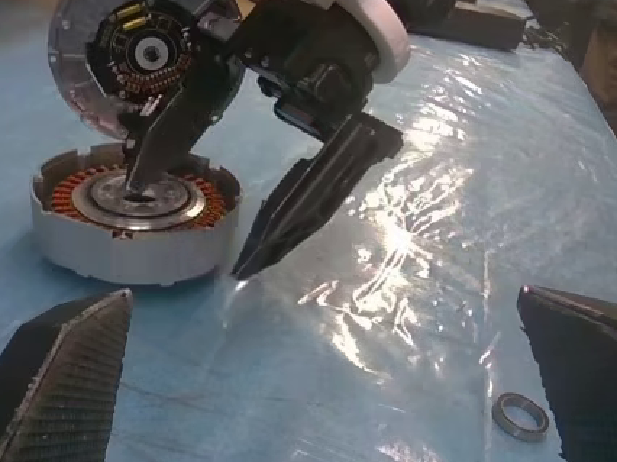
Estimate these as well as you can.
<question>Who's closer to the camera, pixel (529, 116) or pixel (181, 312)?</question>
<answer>pixel (181, 312)</answer>
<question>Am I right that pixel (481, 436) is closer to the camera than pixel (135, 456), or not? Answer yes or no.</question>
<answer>no</answer>
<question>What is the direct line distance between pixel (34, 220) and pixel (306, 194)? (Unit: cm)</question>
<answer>around 11.4cm</answer>
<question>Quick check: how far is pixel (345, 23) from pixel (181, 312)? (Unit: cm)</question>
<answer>around 12.7cm</answer>
